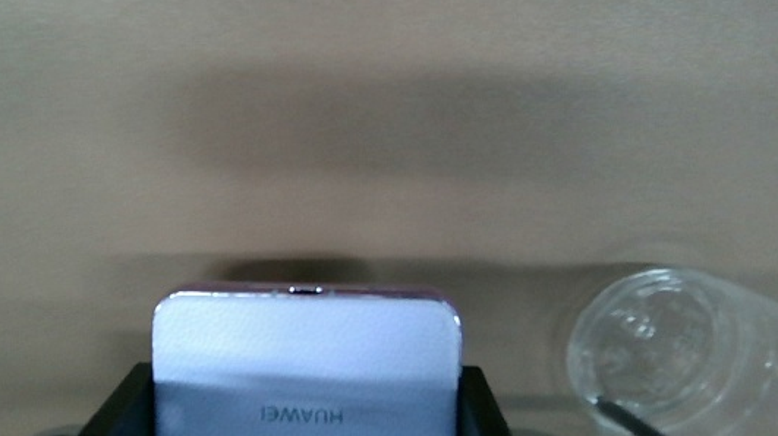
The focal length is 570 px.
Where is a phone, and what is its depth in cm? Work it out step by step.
Pixel: (306, 398)
Edges: (156, 406), (454, 406)
Size in pixels = 454 − 156 = 298 px
Actual size ≈ 7.0 cm
Depth = focal length × actual size ÷ size in pixels = 570 × 7.0 ÷ 298 = 13.4 cm
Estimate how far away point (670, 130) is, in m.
0.174
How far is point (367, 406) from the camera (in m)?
0.131
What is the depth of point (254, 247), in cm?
16.7
